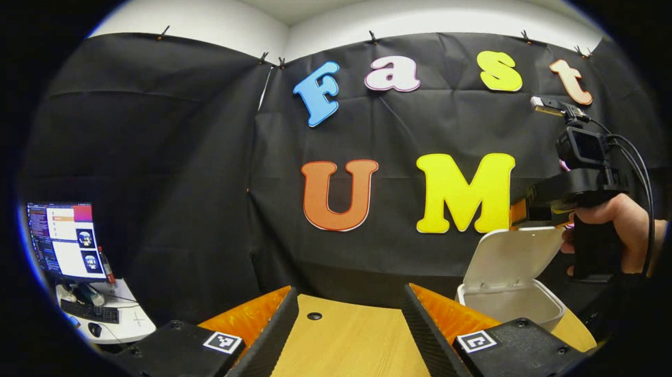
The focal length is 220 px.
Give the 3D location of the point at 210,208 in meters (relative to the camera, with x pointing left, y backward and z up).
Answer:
(0.540, -0.820, -0.091)

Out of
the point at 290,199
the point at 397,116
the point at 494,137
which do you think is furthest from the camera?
the point at 290,199

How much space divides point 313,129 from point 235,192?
485 mm

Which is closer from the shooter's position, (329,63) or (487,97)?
(487,97)

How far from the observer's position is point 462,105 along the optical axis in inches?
27.39

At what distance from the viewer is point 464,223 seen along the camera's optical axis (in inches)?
26.71

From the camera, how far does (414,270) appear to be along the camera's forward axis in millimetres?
751

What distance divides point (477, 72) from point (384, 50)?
45.8 centimetres

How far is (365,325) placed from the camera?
0.576m

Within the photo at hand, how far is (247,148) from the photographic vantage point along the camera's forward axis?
0.984m

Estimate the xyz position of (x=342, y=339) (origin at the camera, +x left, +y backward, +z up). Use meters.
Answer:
(-0.006, -0.501, -0.503)

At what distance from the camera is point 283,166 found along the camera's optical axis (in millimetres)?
974

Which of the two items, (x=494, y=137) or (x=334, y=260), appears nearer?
(x=494, y=137)

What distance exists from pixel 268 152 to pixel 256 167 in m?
0.099

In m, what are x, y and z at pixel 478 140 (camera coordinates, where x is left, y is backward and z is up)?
(-0.518, -0.665, 0.212)

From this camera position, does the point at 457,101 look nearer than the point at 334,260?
Yes

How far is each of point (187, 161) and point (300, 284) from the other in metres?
0.823

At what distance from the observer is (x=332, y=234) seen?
0.891m

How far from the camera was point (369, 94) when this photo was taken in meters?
0.873

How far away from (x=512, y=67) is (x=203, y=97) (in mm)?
1362

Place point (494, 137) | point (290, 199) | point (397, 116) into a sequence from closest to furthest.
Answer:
1. point (494, 137)
2. point (397, 116)
3. point (290, 199)

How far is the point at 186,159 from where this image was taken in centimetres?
72.4

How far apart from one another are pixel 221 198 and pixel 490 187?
107.9cm
